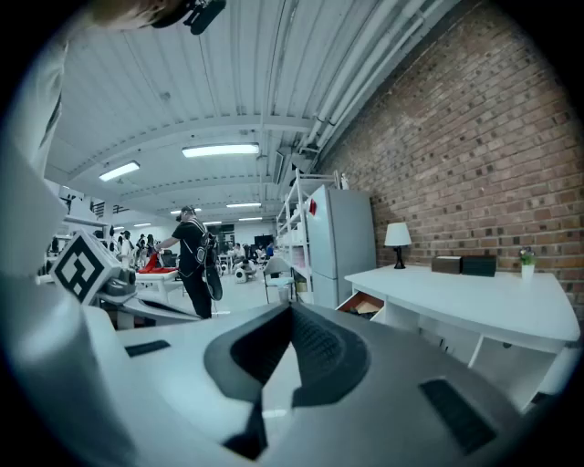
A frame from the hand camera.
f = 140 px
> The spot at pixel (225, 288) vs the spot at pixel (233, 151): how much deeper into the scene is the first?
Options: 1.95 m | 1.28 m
1.28 m
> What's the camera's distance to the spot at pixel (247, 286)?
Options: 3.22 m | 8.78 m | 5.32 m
3.22 m
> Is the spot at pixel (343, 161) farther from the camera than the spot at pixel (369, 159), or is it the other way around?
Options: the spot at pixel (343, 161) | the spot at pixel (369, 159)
the spot at pixel (343, 161)
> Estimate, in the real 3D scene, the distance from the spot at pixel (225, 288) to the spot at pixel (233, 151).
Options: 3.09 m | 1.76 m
3.09 m
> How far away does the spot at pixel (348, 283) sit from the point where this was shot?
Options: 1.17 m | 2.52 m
1.17 m
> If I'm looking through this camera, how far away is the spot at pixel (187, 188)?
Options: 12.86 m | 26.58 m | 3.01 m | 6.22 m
3.01 m
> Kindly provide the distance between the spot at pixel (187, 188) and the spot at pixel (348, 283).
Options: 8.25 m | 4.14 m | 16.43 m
4.14 m
